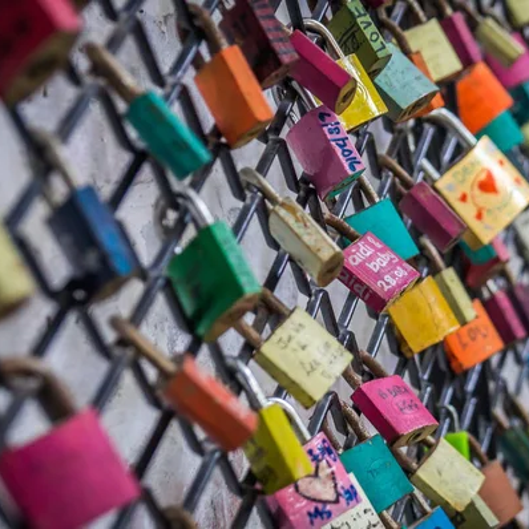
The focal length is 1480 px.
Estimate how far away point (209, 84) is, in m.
0.647
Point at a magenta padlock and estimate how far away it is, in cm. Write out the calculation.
Location: (324, 150)
Edge pixels: (302, 91), (343, 190)
Span in the image = √((343 - 302)² + (190 - 91)²) = 107 px
Real span ≈ 5.2 cm
Distance = focal length · real span / span in the image = 1480 · 5.2 / 107 = 71.9 cm
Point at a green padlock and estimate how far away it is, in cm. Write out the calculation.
Location: (211, 275)
Edge pixels: (189, 188), (221, 334)
Span in the image = √((221 - 189)² + (334 - 188)²) = 149 px
Real span ≈ 6.2 cm
Distance = focal length · real span / span in the image = 1480 · 6.2 / 149 = 61.6 cm
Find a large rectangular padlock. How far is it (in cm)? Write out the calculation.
Location: (298, 352)
Edge pixels: (262, 290), (330, 386)
Span in the image = √((330 - 262)² + (386 - 290)²) = 118 px
Real span ≈ 5.2 cm
Distance = focal length · real span / span in the image = 1480 · 5.2 / 118 = 65.2 cm
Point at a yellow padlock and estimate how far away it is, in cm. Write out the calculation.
Location: (364, 84)
Edge pixels: (315, 20), (371, 120)
Span in the image = √((371 - 315)² + (120 - 20)²) = 115 px
Real span ≈ 5.7 cm
Distance = focal length · real span / span in the image = 1480 · 5.7 / 115 = 73.4 cm
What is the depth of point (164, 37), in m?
0.713
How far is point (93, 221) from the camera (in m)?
0.561
